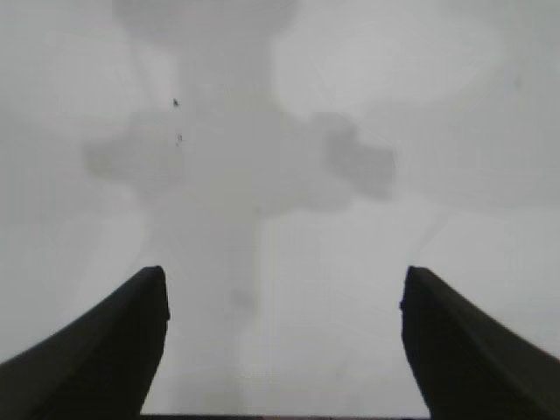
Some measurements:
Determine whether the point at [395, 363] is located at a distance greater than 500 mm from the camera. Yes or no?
No
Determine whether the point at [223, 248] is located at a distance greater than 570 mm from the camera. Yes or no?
No
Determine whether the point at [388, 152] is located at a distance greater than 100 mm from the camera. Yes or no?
Yes
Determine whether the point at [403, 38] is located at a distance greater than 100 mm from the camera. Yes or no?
Yes
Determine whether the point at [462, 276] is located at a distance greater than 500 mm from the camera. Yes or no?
No
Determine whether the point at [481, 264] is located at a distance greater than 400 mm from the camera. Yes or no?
No
